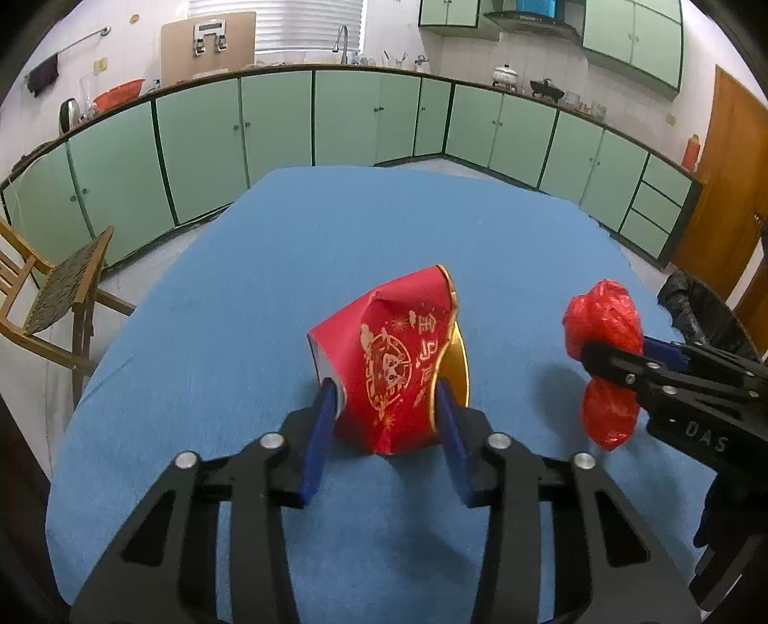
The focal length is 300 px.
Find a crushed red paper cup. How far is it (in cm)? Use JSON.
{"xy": [394, 355], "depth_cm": 12.3}
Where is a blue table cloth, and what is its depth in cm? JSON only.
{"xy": [335, 239], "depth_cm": 27.6}
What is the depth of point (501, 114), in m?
1.795
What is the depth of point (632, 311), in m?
0.119
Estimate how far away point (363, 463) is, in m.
0.134
